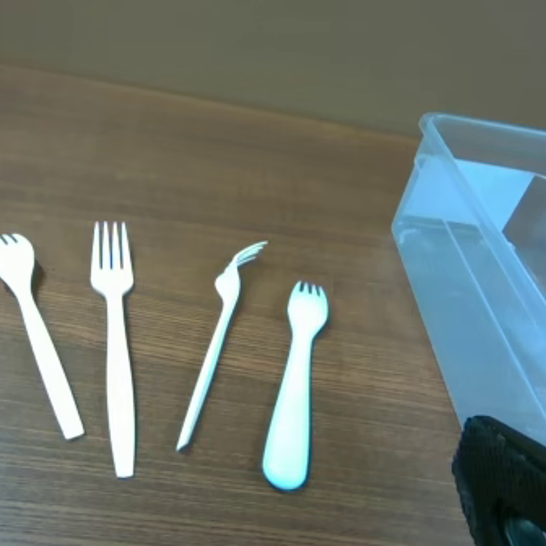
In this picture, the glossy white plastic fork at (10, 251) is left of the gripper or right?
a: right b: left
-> b
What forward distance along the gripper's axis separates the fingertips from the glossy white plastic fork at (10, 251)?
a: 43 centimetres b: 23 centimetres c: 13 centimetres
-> b
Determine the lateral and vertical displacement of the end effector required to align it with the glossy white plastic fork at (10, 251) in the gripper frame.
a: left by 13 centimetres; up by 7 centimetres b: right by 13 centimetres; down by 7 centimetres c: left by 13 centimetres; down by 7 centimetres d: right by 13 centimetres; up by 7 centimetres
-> c
